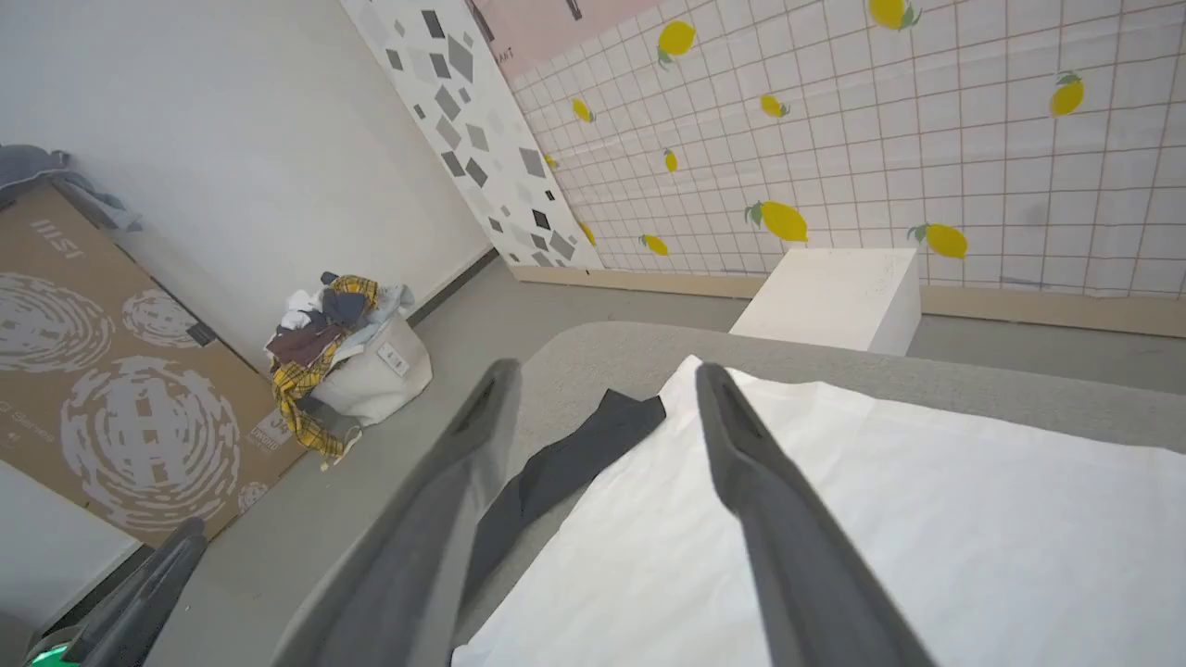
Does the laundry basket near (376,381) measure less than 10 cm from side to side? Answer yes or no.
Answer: no
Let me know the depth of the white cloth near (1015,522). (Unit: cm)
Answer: 22.0 cm or so.
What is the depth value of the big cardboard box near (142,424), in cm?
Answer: That's 123.4 cm.
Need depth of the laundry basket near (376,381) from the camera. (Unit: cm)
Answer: It's roughly 140.1 cm from the lens.
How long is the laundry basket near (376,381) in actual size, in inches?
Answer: Probably 13.2 in.
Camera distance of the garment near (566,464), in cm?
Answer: The garment near (566,464) sits about 39.3 cm away.
